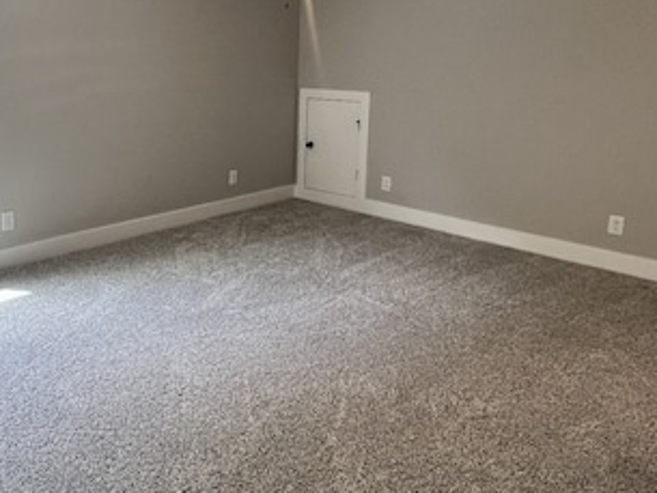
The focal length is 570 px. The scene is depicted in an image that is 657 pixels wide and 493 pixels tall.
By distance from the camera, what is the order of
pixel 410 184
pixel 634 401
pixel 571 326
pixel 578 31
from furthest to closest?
1. pixel 410 184
2. pixel 578 31
3. pixel 571 326
4. pixel 634 401

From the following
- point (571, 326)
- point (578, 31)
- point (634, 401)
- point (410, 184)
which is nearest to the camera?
point (634, 401)

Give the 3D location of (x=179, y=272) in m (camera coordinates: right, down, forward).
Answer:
(-1.00, 0.16, 3.76)

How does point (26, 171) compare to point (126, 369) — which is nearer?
point (126, 369)

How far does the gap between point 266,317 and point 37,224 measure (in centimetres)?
179

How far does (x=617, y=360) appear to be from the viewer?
10.2 feet

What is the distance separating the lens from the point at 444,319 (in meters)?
3.38

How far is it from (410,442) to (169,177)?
9.91 ft

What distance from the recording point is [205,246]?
169 inches

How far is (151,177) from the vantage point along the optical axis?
4417 millimetres

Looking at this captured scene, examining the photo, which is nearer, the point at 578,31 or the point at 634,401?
the point at 634,401

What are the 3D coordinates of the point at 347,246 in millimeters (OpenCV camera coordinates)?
(108, -31, 4486)

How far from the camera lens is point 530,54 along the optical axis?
4.28 m

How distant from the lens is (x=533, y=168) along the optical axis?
449cm

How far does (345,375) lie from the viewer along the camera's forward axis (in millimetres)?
2746

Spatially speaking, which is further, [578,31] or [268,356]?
[578,31]

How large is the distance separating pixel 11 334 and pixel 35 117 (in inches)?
60.5

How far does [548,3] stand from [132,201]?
133 inches

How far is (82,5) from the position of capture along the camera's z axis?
3.55m

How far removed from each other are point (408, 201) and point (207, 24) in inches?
90.3

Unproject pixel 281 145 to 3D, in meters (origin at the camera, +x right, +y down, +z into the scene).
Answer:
(-0.49, -1.01, 5.53)

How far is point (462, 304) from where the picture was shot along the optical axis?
3589mm

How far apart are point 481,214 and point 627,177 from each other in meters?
1.02
